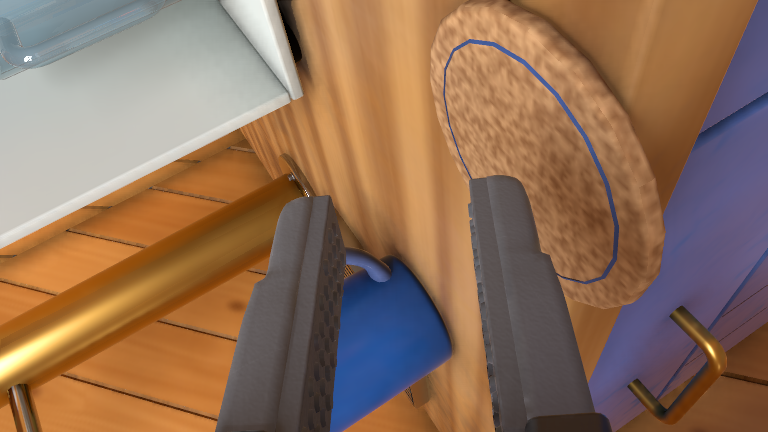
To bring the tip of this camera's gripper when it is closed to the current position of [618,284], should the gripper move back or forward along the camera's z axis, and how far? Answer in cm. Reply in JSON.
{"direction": "forward", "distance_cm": 2.5}

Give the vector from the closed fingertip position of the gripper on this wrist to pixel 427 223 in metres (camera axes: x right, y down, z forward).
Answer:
(0.016, 0.003, 0.170)

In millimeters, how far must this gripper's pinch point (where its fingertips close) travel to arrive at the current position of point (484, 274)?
31

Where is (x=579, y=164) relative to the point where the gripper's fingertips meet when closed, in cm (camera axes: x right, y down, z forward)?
(4.0, -1.2, 1.3)

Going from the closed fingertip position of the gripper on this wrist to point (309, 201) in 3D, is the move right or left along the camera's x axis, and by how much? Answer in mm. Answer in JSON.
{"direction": "left", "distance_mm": 19}

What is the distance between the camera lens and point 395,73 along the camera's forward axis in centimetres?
23.7

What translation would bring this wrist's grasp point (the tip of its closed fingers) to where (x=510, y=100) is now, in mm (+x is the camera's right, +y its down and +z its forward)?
(27, -29, 27)

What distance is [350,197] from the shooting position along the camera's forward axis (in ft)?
1.43

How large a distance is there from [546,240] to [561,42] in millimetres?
64

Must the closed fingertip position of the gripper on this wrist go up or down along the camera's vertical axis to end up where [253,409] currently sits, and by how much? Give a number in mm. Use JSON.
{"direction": "down", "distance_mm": 27}

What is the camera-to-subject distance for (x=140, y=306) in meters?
0.55

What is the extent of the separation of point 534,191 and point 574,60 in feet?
0.16

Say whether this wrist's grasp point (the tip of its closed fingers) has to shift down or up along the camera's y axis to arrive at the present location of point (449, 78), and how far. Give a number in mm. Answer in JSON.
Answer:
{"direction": "up", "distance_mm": 40}

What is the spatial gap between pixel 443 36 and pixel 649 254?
78 mm

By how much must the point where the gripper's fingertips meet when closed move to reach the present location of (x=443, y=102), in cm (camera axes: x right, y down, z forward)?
(1.4, -3.5, 6.4)

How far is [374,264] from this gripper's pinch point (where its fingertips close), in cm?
23.9

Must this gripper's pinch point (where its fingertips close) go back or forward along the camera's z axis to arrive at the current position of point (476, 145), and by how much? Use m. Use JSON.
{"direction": "forward", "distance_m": 0.059}

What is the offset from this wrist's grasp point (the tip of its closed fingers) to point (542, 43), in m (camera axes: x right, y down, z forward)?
(0.029, -0.037, 0.003)

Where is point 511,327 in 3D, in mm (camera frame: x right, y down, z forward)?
(19, 17, 94)

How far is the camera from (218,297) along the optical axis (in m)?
0.79
